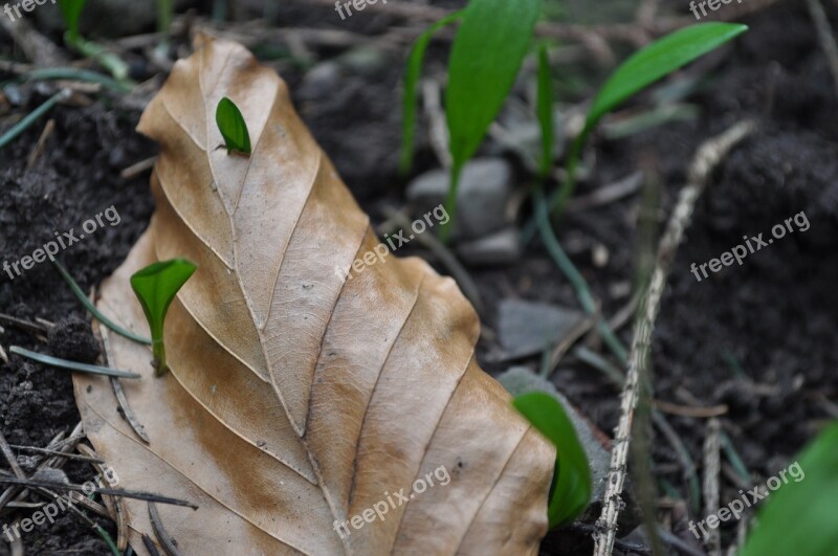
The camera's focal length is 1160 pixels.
[request] Determine the physical width of the plant stem at pixel (450, 203).
[reply] Probably around 0.2 cm.
[request] From where the camera stands, is the dry stick at pixel (57, 453) or the small stone at pixel (470, 196) closer?
[reply] Closer: the dry stick
[request] How wide is the small stone at pixel (470, 196) where the fingers would close on it?
[reply] I'd estimate 1.8 cm.
[request] Length of the plant stem at pixel (450, 203) (longest side)?
[reply] It measures roughly 1.4 cm.
